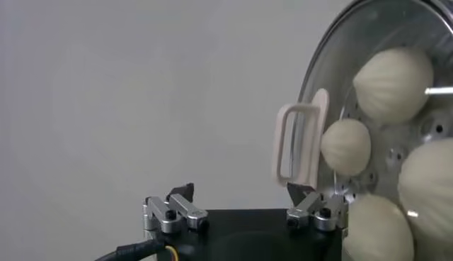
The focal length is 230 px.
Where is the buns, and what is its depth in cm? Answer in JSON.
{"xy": [394, 85], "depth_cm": 22.0}
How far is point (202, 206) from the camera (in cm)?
61.9
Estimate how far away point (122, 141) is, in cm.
59.3
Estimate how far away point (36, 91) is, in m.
0.568
